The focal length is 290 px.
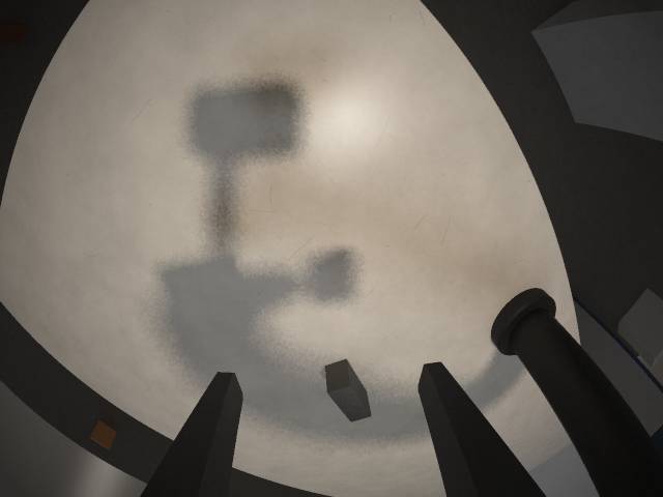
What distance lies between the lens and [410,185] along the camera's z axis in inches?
8.47

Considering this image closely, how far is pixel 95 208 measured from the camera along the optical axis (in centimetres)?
20.0

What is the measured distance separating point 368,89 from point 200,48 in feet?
0.416

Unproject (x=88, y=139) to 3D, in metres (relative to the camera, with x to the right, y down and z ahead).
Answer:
(-0.208, -0.094, 0.173)

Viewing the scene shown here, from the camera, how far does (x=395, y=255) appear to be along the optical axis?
0.788 ft

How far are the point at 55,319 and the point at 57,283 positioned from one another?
0.073 meters

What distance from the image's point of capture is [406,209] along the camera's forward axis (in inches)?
8.80

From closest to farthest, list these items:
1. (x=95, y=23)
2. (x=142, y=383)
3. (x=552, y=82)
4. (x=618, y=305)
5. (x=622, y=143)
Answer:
(x=95, y=23), (x=142, y=383), (x=552, y=82), (x=622, y=143), (x=618, y=305)

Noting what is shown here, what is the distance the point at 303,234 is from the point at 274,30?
0.516ft

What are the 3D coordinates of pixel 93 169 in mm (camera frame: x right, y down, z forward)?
(-207, -69, 185)

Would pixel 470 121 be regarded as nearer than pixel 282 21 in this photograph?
No

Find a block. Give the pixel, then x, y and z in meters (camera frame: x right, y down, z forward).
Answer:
(347, 390), at (0.016, 0.139, 0.259)

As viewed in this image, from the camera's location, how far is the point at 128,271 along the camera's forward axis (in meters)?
0.229

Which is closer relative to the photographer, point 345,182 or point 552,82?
point 345,182

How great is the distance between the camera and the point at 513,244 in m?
0.246

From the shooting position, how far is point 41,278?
223 millimetres

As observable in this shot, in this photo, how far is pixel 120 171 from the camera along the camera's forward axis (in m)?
0.190

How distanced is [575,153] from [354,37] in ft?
4.941
